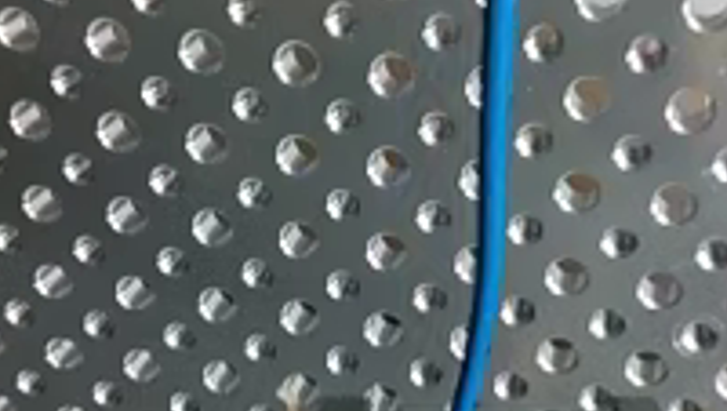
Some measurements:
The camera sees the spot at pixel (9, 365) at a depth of 282 mm.
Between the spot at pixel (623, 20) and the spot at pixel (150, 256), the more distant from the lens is the spot at pixel (150, 256).
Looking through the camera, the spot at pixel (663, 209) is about 223 mm away.
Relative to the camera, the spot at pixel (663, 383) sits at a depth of 237 mm.
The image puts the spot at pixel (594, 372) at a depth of 241 mm.
